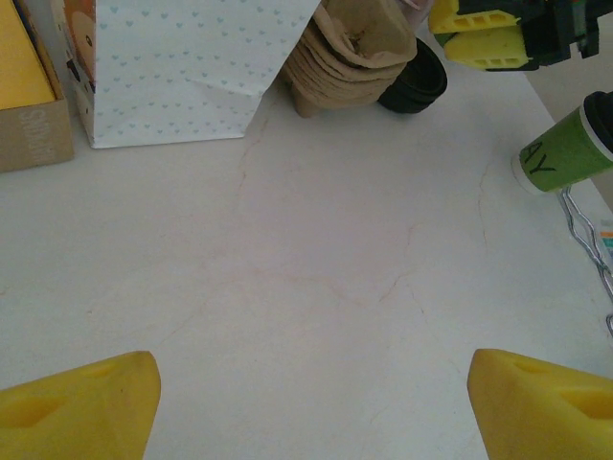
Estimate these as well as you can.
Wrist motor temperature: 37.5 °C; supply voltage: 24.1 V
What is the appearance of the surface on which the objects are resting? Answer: A pale, whitish surface with faint cracks
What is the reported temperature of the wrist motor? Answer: 37.5 °C
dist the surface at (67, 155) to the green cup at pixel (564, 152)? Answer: 0.478 m
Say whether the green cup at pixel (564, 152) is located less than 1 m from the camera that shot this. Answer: Yes
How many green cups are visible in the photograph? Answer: There is one green cup visible.
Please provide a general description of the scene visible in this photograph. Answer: The photograph looks down on a pale, lightly cracked surface that is mostly empty in the middle. Along the far side are a cardboard box with yellow contents, a white item patterned with small hearts, and stacks of brown and black pots, while a green cup with a dark lid stands at the right. Yellow gripper fingers are visible at the lower corners, and another yellow and black device appears at the upper right.
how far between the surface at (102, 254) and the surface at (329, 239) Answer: 0.165 m
